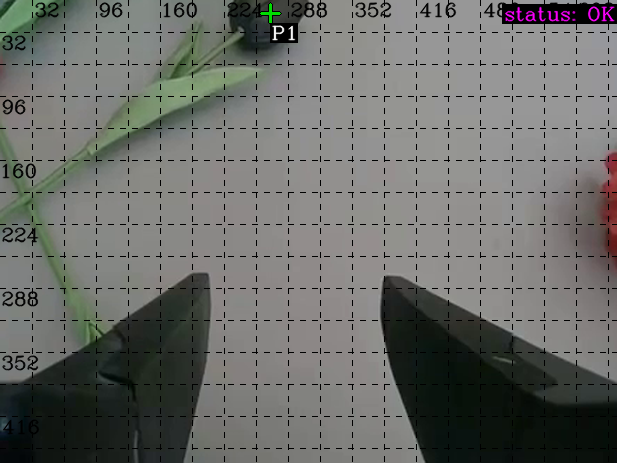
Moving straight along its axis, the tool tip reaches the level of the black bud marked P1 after 7.2 inches.
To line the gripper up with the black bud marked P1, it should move 0.2 inches left and 2.8 inches up.
